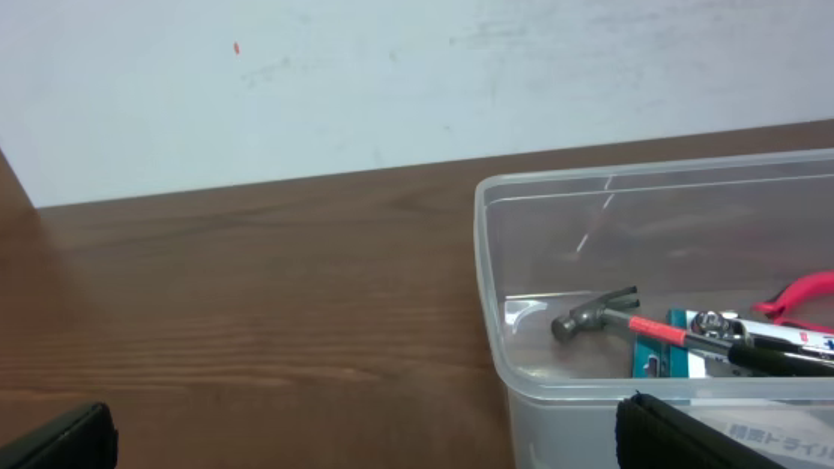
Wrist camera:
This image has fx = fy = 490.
(1) How far are the gripper fingertips from the container located at 702,230?
Solution: 33.0 centimetres
